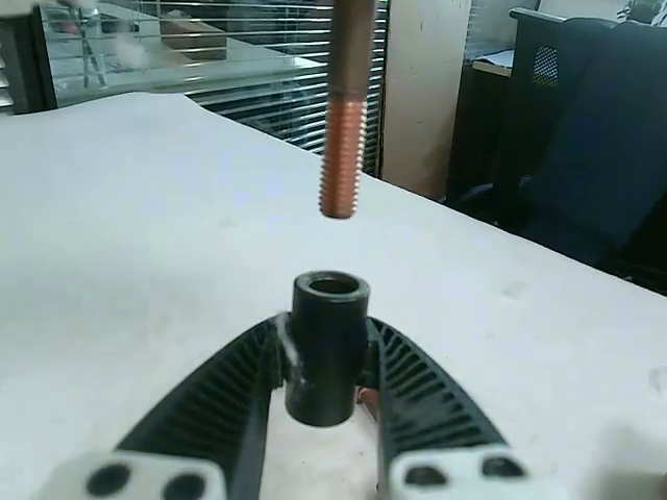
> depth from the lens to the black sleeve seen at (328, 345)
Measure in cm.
It's about 11.8 centimetres away.
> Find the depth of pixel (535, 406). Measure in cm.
Its depth is about 28.7 centimetres.
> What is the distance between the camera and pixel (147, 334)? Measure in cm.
Estimated at 29.0 centimetres.
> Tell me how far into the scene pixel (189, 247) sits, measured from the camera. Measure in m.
About 0.376 metres.
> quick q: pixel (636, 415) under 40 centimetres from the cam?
yes
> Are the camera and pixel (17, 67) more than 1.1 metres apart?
no
